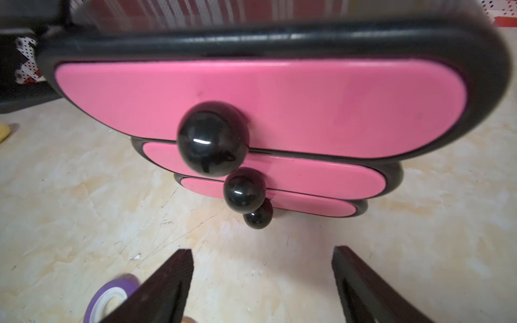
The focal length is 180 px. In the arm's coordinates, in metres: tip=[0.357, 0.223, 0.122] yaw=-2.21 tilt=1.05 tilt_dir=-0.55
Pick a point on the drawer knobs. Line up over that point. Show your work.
Drawer knobs: at (213, 139)
Where the gripper would land: (276, 274)
Error right in the picture ≈ -0.011 m
Error up in the picture ≈ 0.035 m
Picture right, in the arm's axes = (cos(yaw), sin(yaw)) = (cos(-2.21), sin(-2.21)) = (-0.597, -0.803)
Picture up, in the arm's axes = (-sin(yaw), cos(yaw)) = (0.803, -0.597)
Move = error right × picture right + error up × picture up = -0.011 × (-0.597, -0.803) + 0.035 × (0.803, -0.597) = (0.035, -0.012) m
Target = tip + move = (0.357, 0.223) + (0.035, -0.012) = (0.392, 0.211) m
Length of the move = √(0.035² + (-0.012)²) = 0.037 m
Already lined up (within 0.02 m)? 0.037 ≥ 0.02, so no
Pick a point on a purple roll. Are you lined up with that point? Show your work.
Purple roll: at (111, 296)
Where the gripper would land: (276, 274)
Error right in the picture ≈ -0.180 m
Error up in the picture ≈ -0.021 m
Picture right, in the arm's axes = (cos(yaw), sin(yaw)) = (cos(-2.21), sin(-2.21)) = (-0.597, -0.803)
Picture up, in the arm's axes = (-sin(yaw), cos(yaw)) = (0.803, -0.597)
Move = error right × picture right + error up × picture up = -0.180 × (-0.597, -0.803) + (-0.021) × (0.803, -0.597) = (0.091, 0.157) m
Target = tip + move = (0.357, 0.223) + (0.091, 0.157) = (0.448, 0.380) m
Length of the move = √(0.091² + 0.157²) = 0.181 m
Lined up (within 0.02 m)? 0.181 ≥ 0.02, so no
